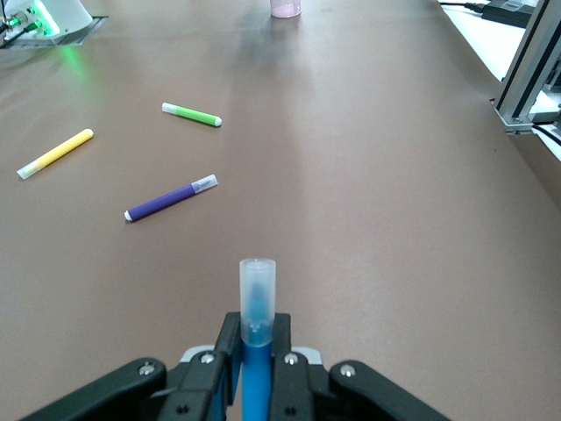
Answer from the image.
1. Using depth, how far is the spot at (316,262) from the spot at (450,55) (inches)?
Roughly 22.0 inches in a straight line.
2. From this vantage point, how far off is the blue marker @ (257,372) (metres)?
0.141 metres or so.
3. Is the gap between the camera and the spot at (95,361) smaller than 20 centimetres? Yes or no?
No.
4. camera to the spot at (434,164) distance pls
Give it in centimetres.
Somewhere near 48.0 centimetres.
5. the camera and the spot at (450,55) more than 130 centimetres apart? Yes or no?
No.
